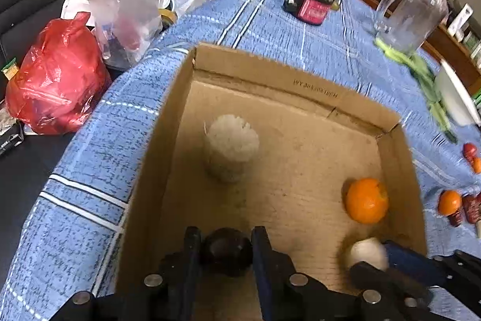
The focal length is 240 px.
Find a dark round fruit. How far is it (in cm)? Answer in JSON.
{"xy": [227, 252], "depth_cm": 11.2}
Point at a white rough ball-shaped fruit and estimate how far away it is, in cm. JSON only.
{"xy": [368, 254], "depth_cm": 14.0}
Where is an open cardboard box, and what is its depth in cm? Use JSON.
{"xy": [267, 70], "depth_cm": 16.9}
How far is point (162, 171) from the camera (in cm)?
13.8
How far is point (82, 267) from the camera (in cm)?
11.0
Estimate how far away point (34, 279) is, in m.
0.099
